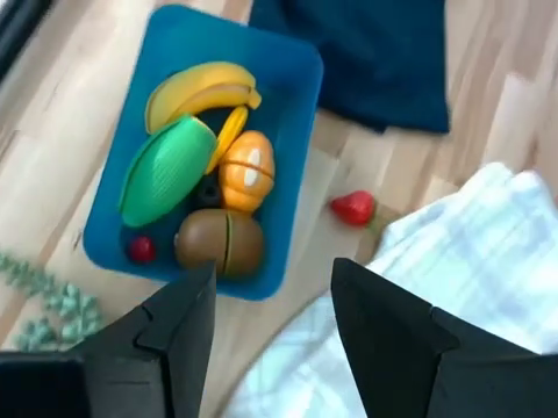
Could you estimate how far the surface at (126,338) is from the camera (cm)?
About 5.9 cm.
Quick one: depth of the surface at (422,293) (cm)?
About 31.3 cm.
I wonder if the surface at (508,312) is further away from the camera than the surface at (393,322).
Yes.
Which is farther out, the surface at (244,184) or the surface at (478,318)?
The surface at (478,318).
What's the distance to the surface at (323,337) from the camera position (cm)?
About 29.0 cm.
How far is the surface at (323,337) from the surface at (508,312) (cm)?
About 17.3 cm.
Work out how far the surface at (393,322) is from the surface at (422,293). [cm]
About 26.0 cm.
